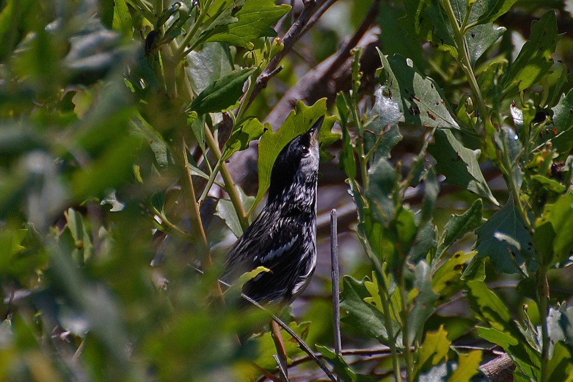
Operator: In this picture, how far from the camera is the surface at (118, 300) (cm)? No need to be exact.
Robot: 26
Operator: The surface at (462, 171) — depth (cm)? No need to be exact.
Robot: 39
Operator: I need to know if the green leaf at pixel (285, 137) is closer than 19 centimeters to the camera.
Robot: No.
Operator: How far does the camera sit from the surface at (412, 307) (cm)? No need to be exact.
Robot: 32
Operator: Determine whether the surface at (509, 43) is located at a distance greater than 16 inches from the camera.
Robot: Yes.
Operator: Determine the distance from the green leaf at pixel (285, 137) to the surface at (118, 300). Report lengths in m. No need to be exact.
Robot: 0.19
